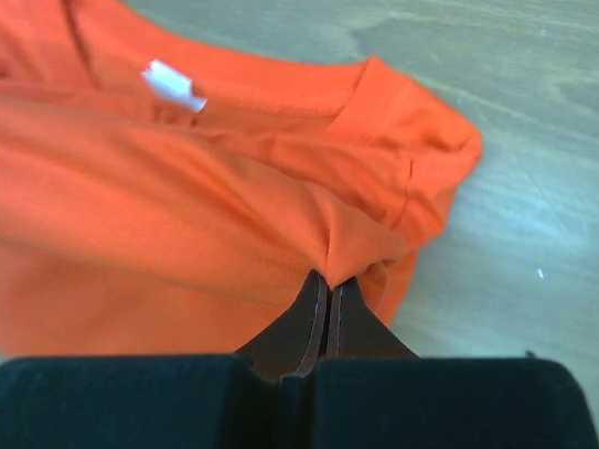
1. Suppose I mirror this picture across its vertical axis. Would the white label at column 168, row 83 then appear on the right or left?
right
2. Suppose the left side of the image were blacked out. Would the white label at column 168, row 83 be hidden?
yes
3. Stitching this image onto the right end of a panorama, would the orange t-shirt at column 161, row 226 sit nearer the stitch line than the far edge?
yes
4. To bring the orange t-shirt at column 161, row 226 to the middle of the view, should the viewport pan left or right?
left
